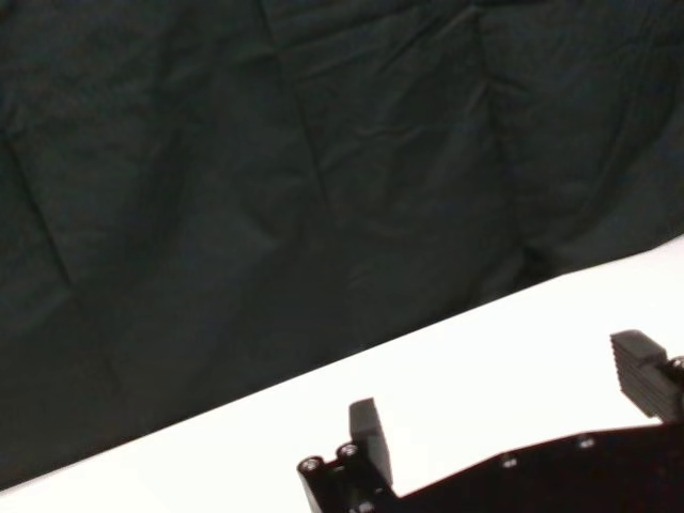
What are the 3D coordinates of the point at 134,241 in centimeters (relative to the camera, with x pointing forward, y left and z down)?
(49.7, 16.6, -2.1)

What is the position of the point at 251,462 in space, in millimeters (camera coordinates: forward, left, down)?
(461, 70, 139)

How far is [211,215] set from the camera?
19.96 inches

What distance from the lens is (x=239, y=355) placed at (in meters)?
0.549

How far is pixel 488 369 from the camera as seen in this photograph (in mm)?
480

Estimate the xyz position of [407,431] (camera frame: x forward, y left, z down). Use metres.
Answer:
(0.433, -0.039, 0.110)

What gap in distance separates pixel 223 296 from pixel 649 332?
12.73 inches

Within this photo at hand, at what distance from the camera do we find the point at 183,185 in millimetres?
494

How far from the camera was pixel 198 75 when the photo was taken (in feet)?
1.536

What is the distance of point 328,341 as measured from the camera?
567 mm

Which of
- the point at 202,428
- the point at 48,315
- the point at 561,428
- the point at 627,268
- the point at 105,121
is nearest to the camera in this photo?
the point at 561,428

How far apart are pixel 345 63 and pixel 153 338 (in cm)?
26.7

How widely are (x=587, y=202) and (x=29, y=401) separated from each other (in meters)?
0.502

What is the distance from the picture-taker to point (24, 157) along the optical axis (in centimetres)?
46.2

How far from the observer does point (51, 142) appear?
463mm

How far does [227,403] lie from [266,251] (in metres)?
0.143

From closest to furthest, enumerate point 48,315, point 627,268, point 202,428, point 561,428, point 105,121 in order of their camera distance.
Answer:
point 561,428 → point 105,121 → point 48,315 → point 202,428 → point 627,268

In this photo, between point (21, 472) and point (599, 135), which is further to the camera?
point (599, 135)

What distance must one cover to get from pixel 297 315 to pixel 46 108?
0.246 meters

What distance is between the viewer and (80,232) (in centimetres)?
48.5

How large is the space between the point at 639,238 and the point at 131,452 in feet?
1.591

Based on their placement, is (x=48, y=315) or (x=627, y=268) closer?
(x=48, y=315)
